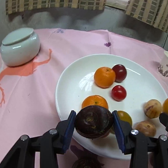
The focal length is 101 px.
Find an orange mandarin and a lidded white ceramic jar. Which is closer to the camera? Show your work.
Orange mandarin: at (95, 101), depth ~ 15.7 cm
Lidded white ceramic jar: at (19, 46), depth ~ 19.7 cm
Compare the depths: 15.7 < 19.7
Closer: orange mandarin
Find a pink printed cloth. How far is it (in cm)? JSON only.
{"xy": [28, 84], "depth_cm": 19.6}
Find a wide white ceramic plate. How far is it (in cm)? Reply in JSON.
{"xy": [67, 74], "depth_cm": 20.4}
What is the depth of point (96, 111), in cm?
10.5
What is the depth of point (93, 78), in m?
0.219
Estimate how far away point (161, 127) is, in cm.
16.4
